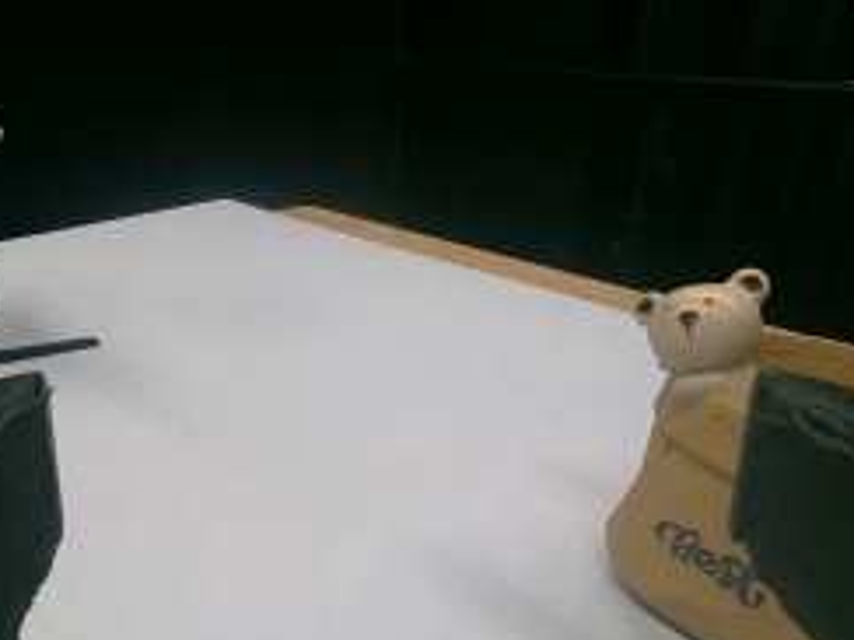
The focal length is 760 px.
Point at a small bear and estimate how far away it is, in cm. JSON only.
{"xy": [705, 320], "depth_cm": 19.7}
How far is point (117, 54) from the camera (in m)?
1.25
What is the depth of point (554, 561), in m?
0.26
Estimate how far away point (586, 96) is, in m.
1.23
